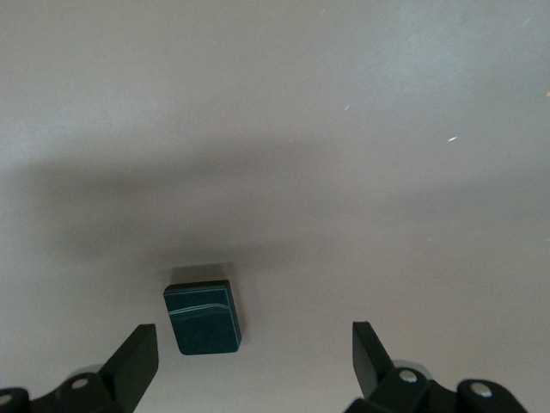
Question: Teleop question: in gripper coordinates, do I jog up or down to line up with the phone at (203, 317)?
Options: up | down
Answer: down

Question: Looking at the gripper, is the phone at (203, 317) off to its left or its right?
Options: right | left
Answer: left

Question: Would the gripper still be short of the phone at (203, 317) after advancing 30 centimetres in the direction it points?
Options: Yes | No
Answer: No

